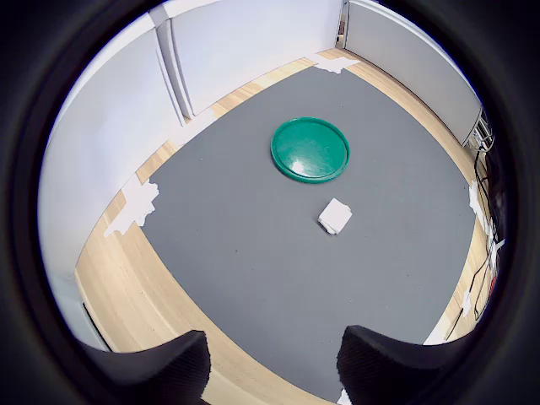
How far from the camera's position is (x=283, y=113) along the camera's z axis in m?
0.27

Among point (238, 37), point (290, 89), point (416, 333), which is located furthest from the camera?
point (290, 89)

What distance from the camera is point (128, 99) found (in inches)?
6.30

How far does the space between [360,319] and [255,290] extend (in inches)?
4.17

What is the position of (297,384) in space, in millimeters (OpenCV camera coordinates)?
(25, 175, 163)

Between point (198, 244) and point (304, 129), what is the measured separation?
0.554 feet

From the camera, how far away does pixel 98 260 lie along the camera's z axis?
0.21 m

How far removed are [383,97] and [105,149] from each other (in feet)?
1.30

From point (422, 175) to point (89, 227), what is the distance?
454mm

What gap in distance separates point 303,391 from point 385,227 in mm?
198

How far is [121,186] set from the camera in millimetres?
241

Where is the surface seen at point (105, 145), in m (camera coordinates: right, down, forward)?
(-0.180, -0.069, 0.173)

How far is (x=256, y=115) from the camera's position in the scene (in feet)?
0.90

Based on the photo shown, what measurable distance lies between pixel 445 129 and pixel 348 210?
0.31m

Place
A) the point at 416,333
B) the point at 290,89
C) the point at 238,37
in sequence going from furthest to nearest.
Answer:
1. the point at 290,89
2. the point at 238,37
3. the point at 416,333

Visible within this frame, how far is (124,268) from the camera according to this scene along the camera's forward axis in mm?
207

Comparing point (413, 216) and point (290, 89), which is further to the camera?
point (290, 89)

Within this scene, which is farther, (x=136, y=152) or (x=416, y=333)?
(x=136, y=152)

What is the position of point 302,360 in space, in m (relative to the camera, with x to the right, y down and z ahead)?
(0.028, 0.143, 0.175)

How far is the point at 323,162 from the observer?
24.3 centimetres

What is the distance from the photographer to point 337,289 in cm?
20.0

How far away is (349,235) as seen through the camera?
0.22 meters
